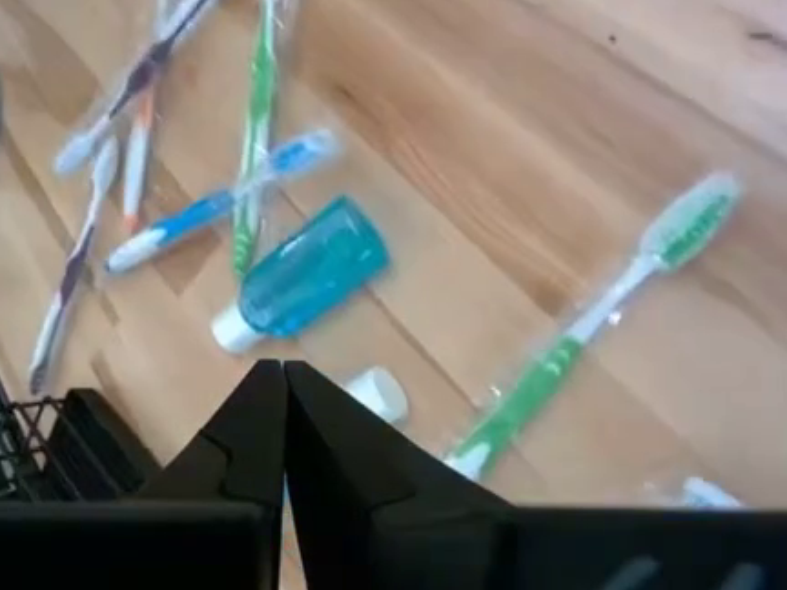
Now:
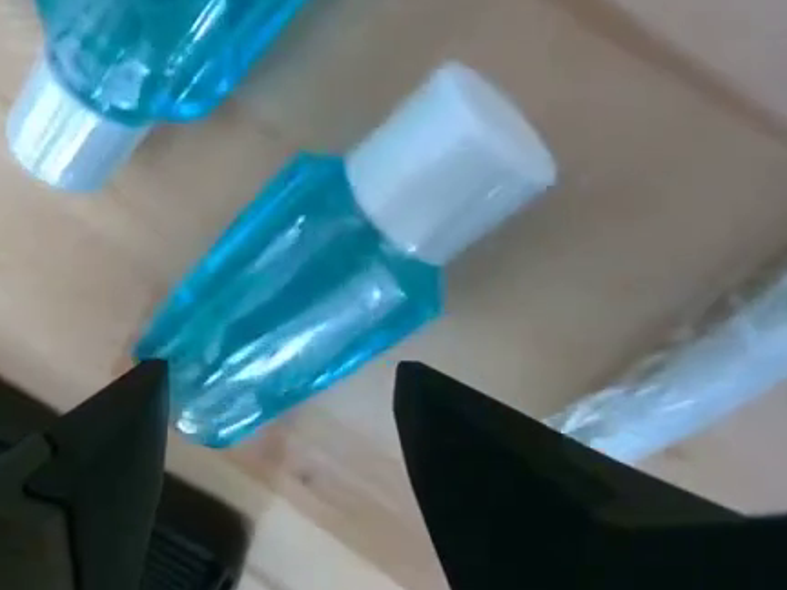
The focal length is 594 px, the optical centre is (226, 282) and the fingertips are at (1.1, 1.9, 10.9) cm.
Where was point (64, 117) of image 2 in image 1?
[235, 322]
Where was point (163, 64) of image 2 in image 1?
[273, 314]
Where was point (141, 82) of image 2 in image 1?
[266, 319]
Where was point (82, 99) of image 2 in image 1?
[245, 319]
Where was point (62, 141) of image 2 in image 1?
[231, 330]
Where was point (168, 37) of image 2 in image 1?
[277, 306]
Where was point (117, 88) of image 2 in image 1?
[258, 318]
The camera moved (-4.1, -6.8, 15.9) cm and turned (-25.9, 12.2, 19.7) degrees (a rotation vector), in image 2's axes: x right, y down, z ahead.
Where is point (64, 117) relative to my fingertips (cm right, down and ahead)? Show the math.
In image 1: (235, 322)
Lens distortion: small
Corrected for the turn = (235, 322) rotated by (25.9, -12.2, -19.7) degrees = (68, 62)
Shift in y = 62 − 117 = -55 px
Pixels from centre = 62 − 282 = -220 px
Depth = (focal length × move down − pixels from centre × move ahead) ÷ shift = (594 × (-6.8) − (-220) × 15.9) ÷ (-55) = (-4039.2 − (-3498)) ÷ (-55) = -541.2 ÷ (-55) = 9.8 cm
Right of the camera = (x − centre x) × depth ÷ focal length = (64 − 226) × 9.8 ÷ 594 = -2.7 cm
Down from the camera = (y − centre y) × depth ÷ focal length = (117 − 282) × 9.8 ÷ 594 = -2.7 cm
From the fingertips = (right, down, depth) − fingertips = (-2.7, -2.7, 9.8) − (1.1, 1.9, 10.9) = (-3.8, -4.6, -1.1) cm
Is that point where the fingertips would close? no
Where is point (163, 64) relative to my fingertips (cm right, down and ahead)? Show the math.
In image 1: (273, 314)
Lens distortion: small
Corrected for the turn = (273, 314) rotated by (25.9, -12.2, -19.7) degrees = (104, 39)
Shift in x = 104 − 163 = -59 px
Pixels from centre = 104 − 226 = -122 px
Depth = (focal length × move right − pixels from centre × move ahead) ÷ shift = (594 × (-4.1) − (-122) × 15.9) ÷ (-59) = (-2435.4 − (-1939.8)) ÷ (-59) = -495.6 ÷ (-59) = 8.4 cm
Right of the camera = (x − centre x) × depth ÷ focal length = (163 − 226) × 8.4 ÷ 594 = -0.9 cm
Down from the camera = (y − centre y) × depth ÷ focal length = (64 − 282) × 8.4 ÷ 594 = -3.1 cm
From the fingertips = (right, down, depth) − fingertips = (-0.9, -3.1, 8.4) − (1.1, 1.9, 10.9) = (-2.0, -5.0, -2.5) cm
Is that point where the fingertips would close? no
